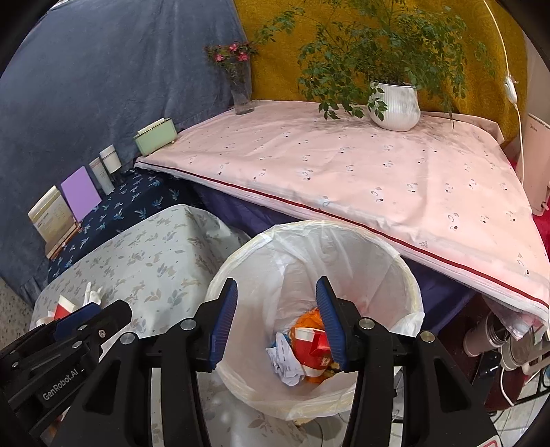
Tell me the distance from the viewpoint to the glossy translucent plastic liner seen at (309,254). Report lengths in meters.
0.334
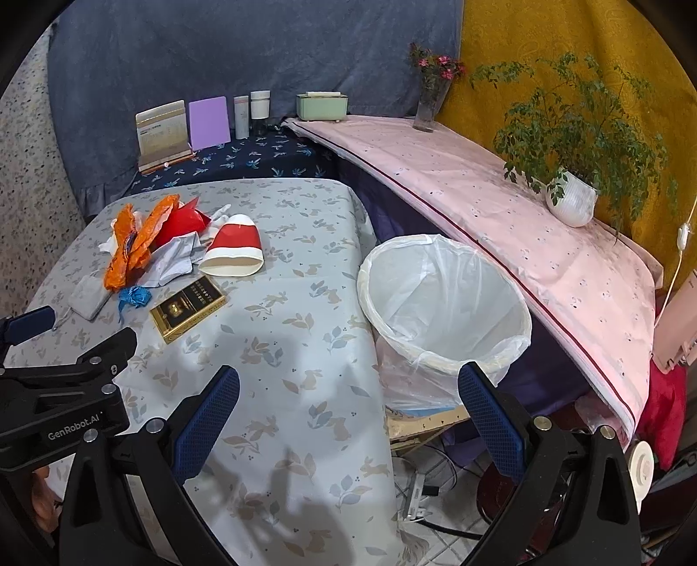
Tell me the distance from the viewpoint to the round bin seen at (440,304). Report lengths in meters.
0.492
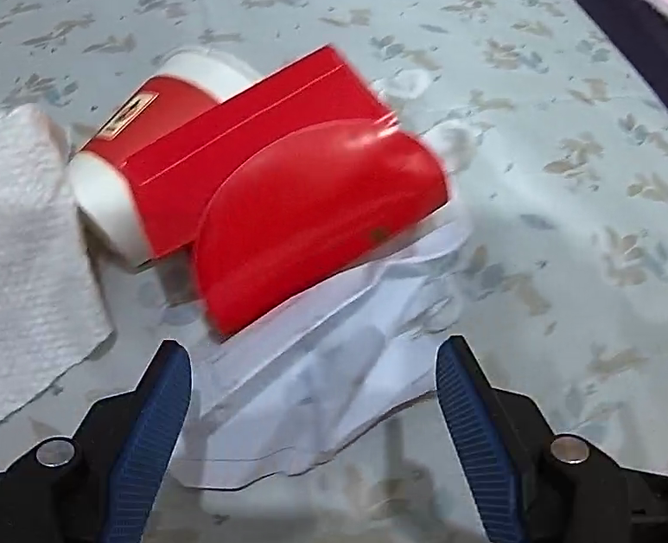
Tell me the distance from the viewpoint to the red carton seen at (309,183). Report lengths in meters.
0.158
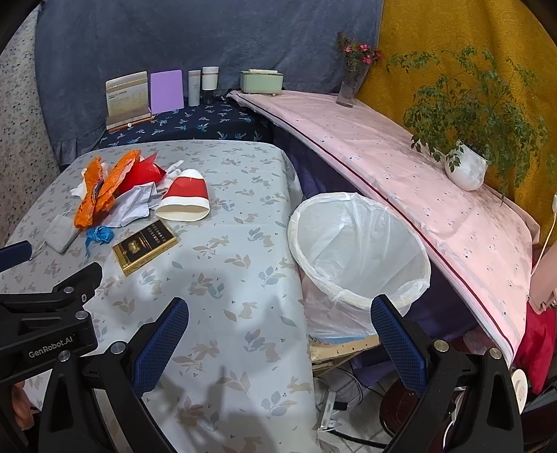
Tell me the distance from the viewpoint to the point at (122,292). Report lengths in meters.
0.231
